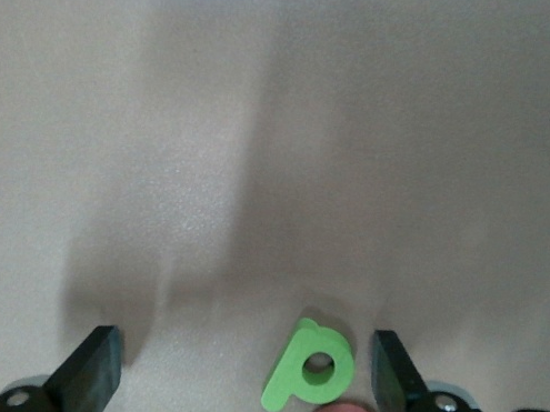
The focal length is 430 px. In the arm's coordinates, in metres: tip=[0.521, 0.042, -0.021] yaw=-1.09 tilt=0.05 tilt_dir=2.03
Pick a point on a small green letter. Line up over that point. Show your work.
Small green letter: at (316, 388)
Going straight down, the gripper lands at: (246, 350)
Gap right in the image ≈ 0.025 m
Gap up in the image ≈ -0.003 m
Image right, in the arm's axes = (cos(yaw), sin(yaw)) = (cos(-1.09), sin(-1.09)) = (0.462, -0.887)
Image up, in the arm's axes = (-sin(yaw), cos(yaw)) = (0.887, 0.462)
Move = gap right × image right + gap up × image up = 0.025 × (0.462, -0.887) + (-0.003) × (0.887, 0.462) = (0.009, -0.024) m
New position = tip + move = (0.521, 0.042) + (0.009, -0.024) = (0.530, 0.018) m
Distance to move = √(0.009² + (-0.024)²) = 0.026 m
Lined up to begin with (within 0.02 m)? 0.026 ≥ 0.02, so no
